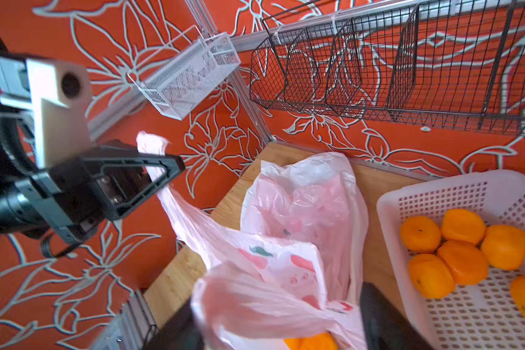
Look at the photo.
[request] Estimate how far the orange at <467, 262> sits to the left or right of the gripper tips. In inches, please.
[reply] right 12.8
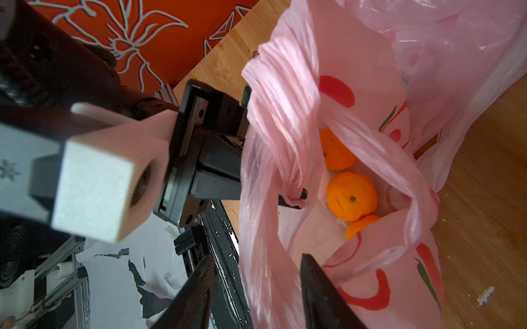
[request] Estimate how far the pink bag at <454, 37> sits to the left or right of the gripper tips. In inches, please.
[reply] right 12.2
